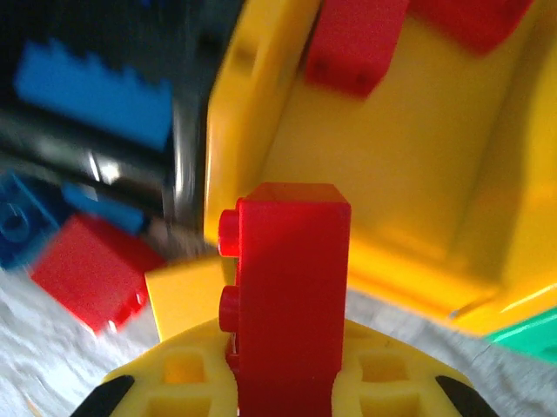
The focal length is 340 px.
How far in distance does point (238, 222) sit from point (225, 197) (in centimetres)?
4.9

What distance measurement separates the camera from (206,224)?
12.6 cm

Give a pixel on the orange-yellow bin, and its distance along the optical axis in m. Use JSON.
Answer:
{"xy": [392, 174], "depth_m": 0.162}

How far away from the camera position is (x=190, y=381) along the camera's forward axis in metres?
0.07

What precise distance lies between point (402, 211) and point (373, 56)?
71 mm

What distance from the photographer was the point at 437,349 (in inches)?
6.61

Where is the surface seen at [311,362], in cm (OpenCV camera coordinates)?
(0.6, 2.9, 6.4)

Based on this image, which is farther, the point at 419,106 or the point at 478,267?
the point at 419,106

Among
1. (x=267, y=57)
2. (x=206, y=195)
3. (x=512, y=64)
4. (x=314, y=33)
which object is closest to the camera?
(x=267, y=57)

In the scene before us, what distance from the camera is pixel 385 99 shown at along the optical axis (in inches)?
6.37

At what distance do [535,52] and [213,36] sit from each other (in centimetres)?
14.6

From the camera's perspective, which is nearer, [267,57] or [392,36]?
[267,57]

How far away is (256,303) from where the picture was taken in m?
0.06

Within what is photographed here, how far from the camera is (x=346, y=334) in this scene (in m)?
0.08

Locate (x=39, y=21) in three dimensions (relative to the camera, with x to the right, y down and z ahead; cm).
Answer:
(-11.2, -8.8, 15.8)

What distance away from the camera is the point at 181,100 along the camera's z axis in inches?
3.49

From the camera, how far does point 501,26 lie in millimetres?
141

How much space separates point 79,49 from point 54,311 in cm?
13.1

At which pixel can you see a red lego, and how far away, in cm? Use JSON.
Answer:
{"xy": [287, 269], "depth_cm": 6.1}
